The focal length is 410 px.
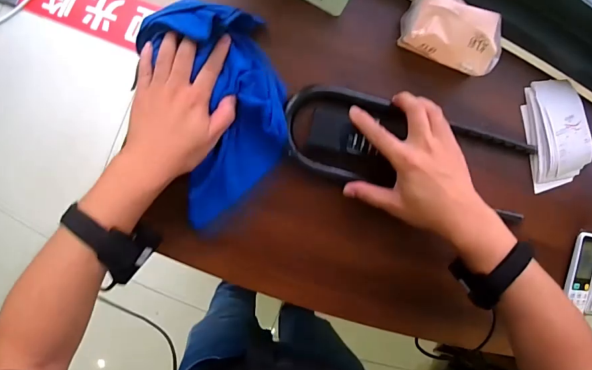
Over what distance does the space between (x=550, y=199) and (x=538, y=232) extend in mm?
51

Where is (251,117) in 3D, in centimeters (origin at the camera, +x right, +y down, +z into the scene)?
(-4.7, -7.1, 42.9)

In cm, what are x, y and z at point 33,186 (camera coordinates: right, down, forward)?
(-122.1, 4.5, 164.4)

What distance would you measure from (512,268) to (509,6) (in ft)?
1.116

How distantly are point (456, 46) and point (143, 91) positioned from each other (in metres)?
0.345

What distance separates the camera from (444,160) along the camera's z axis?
39.4 centimetres

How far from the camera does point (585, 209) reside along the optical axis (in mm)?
496

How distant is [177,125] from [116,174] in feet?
0.254

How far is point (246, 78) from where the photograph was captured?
0.426m

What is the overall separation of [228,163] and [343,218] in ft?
0.485

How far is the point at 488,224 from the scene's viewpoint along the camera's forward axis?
0.366 m

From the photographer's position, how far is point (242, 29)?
42.2 cm

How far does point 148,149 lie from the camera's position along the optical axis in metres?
0.372

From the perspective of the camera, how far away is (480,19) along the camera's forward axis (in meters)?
0.407

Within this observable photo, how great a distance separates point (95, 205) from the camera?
341mm

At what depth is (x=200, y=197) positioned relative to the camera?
1.406ft

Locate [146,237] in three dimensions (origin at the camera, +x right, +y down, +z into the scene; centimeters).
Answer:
(-15.1, 5.6, 39.9)
